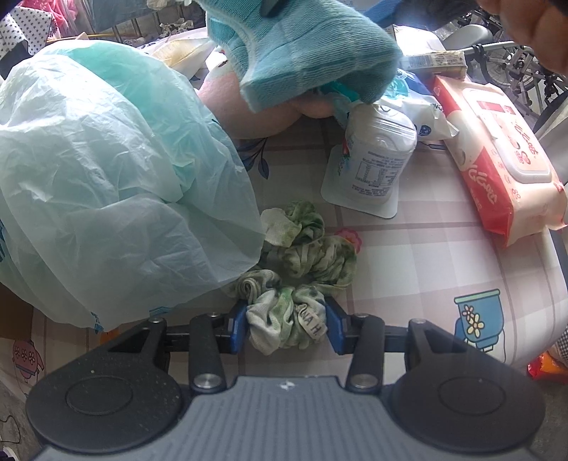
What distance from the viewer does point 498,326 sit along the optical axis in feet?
0.546

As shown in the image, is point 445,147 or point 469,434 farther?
point 445,147

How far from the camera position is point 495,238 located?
0.197 metres

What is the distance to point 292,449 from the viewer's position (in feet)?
0.131

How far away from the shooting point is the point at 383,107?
17.4 centimetres

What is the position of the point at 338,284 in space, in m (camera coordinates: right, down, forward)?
(0.035, 0.027, 0.171)

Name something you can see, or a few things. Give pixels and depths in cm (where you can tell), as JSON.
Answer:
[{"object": "plastic bag", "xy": [105, 184]}, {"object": "white bottle", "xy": [378, 159], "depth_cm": 16.7}, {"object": "tablecloth", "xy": [443, 266], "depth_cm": 18.9}, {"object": "green scrunchie", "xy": [301, 273], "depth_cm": 16.3}]

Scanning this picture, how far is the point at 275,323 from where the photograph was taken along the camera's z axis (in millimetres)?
135

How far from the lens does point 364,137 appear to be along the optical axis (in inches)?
6.43

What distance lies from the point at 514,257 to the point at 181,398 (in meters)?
0.283

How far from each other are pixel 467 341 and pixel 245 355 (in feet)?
0.562

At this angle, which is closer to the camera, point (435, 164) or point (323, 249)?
point (323, 249)

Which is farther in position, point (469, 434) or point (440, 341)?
point (440, 341)

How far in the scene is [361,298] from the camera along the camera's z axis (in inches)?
7.18

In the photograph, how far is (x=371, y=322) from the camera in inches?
3.85

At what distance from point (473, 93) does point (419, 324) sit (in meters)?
0.265

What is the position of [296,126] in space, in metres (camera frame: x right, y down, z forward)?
(0.012, -0.118, 0.251)

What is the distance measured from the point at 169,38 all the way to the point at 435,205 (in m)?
0.492
